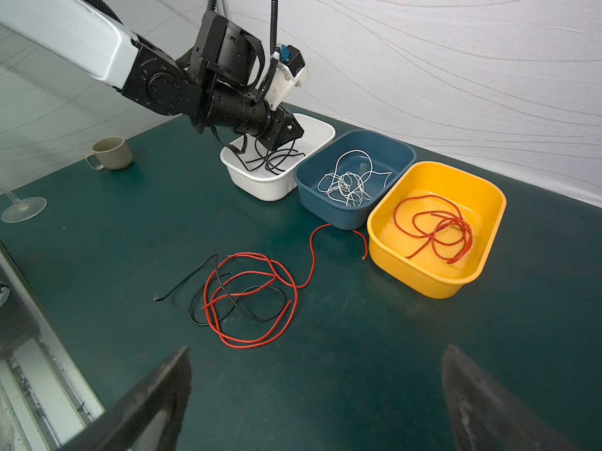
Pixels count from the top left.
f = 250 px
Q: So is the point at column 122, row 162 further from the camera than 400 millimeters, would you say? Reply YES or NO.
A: YES
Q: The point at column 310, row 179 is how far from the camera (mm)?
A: 522
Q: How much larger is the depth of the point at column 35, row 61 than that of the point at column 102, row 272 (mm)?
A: 119
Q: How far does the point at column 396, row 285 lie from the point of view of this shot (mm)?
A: 382
